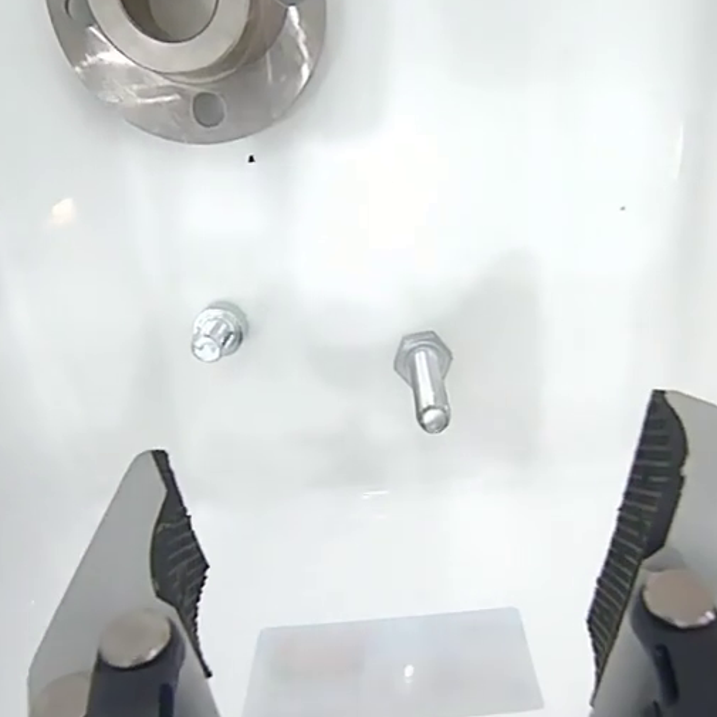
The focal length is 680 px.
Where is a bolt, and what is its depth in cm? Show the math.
Pixel: (428, 381)
Edges: (423, 331), (423, 430)
Size in pixels = 430 - 331 = 99 px
True size ~ 2.7 cm
Depth = focal length * true size / size in pixels = 680 * 2.7 / 99 = 18.5 cm
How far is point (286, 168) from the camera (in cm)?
15.9
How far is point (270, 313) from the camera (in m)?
0.175
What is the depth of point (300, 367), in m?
0.183
